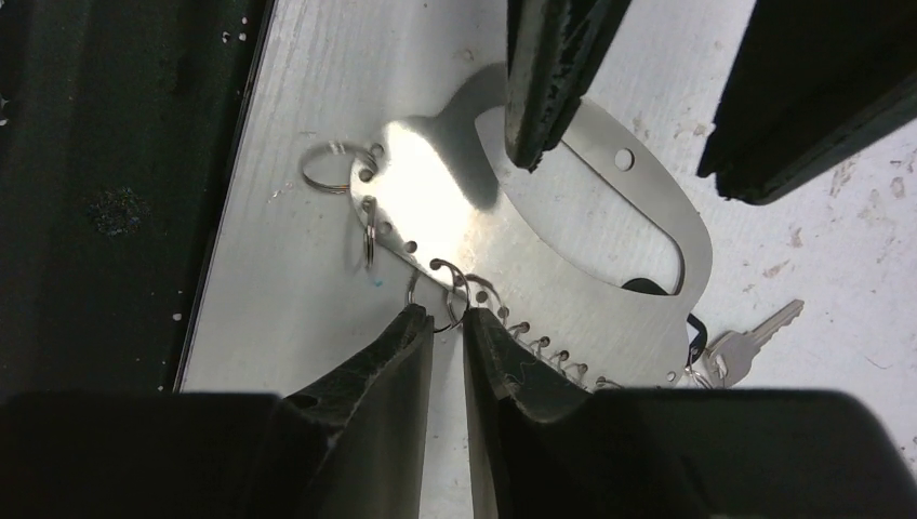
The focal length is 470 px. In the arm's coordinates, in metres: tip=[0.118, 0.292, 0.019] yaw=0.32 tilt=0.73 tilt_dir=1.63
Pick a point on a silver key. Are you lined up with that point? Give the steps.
Silver key: pixel (733, 350)
Where the gripper would land if lowered straight down: (436, 303)
Error right in the image ≈ 0.129 m
Error up in the image ≈ -0.030 m
Image right, in the arm's axes = (cos(yaw), sin(yaw)) = (cos(0.32), sin(0.32)) = (0.949, 0.315)
Image up, in the arm's axes = (-sin(yaw), cos(yaw)) = (-0.315, 0.949)
Move = error right * image right + error up * image up = 0.129 * (0.949, 0.315) + (-0.030) * (-0.315, 0.949) = (0.132, 0.012) m
New position = tip + move = (0.118, 0.292) + (0.132, 0.012) = (0.250, 0.304) m
Distance to move = sqrt(0.132^2 + 0.012^2) = 0.133 m
Lined up (within 0.02 m)? 0.133 >= 0.02, so no
